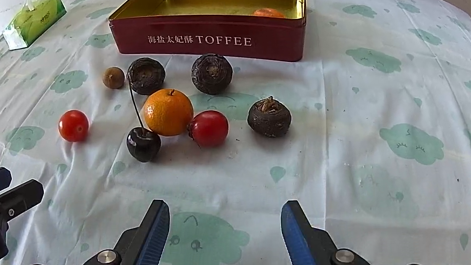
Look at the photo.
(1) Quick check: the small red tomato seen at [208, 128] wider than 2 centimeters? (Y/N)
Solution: Y
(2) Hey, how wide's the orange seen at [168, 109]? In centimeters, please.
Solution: 4 centimeters
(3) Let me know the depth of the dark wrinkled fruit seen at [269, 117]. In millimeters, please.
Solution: 195 millimeters
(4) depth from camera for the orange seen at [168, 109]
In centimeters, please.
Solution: 19 centimeters
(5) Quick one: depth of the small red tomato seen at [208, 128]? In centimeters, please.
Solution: 19 centimeters
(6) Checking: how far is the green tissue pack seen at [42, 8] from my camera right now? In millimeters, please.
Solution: 396 millimeters
